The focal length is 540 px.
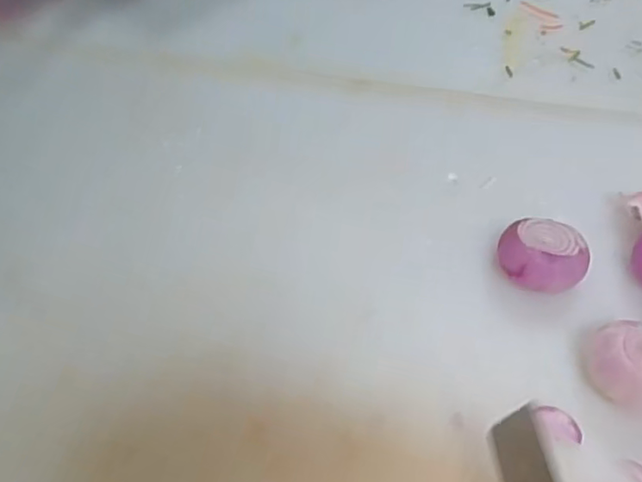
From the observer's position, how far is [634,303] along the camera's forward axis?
2.006 ft

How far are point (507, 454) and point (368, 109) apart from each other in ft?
1.642

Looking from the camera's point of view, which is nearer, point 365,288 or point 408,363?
point 408,363

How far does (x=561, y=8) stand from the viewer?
94.0 centimetres

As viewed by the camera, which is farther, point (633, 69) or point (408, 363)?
point (633, 69)

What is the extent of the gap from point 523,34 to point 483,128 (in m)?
0.257

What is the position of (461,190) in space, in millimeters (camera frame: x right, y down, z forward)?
(181, -66, 716)

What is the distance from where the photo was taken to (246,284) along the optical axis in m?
0.617

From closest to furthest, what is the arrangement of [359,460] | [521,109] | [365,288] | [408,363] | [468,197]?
[359,460], [408,363], [365,288], [468,197], [521,109]

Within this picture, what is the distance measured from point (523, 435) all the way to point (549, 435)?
0.429ft

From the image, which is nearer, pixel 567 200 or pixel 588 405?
pixel 588 405

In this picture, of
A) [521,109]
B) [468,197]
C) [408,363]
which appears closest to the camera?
[408,363]

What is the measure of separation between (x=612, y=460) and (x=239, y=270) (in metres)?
0.402

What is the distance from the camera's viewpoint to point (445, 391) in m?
0.554

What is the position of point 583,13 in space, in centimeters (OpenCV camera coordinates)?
(44.1, -38.5, 92.9)

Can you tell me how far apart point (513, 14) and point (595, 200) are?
41.6 centimetres

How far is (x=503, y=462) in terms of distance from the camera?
1.446 feet

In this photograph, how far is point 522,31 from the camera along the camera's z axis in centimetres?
90.4

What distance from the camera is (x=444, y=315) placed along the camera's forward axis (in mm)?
619

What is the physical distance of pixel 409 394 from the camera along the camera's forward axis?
0.547 meters

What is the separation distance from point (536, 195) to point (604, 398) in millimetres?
265

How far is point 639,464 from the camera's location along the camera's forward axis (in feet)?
1.686

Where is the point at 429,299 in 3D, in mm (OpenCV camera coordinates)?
(121, 65, 630)
